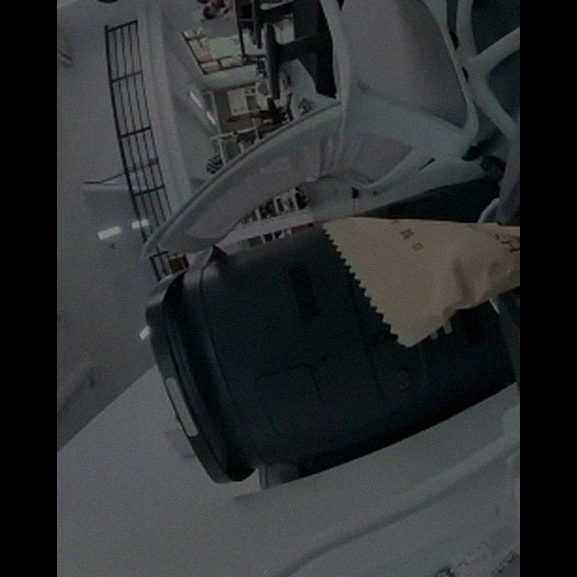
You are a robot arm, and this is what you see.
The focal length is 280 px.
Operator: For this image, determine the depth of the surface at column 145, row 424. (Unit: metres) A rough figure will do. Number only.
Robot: 2.4
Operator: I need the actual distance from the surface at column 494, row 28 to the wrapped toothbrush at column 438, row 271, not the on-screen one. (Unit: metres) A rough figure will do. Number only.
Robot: 0.9
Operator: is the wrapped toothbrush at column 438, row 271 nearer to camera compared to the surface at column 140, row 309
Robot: yes
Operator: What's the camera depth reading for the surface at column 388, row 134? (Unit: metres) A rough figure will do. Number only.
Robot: 0.4
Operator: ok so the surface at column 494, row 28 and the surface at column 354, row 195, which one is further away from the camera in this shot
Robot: surface at column 354, row 195
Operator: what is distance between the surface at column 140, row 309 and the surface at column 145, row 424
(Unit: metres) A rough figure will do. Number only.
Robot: 3.8
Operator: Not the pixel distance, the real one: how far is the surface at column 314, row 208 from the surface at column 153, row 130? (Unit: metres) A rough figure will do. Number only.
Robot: 3.2
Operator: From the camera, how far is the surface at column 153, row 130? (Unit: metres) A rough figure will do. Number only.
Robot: 4.4
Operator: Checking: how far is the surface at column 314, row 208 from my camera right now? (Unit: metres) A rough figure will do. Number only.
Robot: 4.1
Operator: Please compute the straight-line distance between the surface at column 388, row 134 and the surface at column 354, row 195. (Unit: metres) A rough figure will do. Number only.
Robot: 2.0
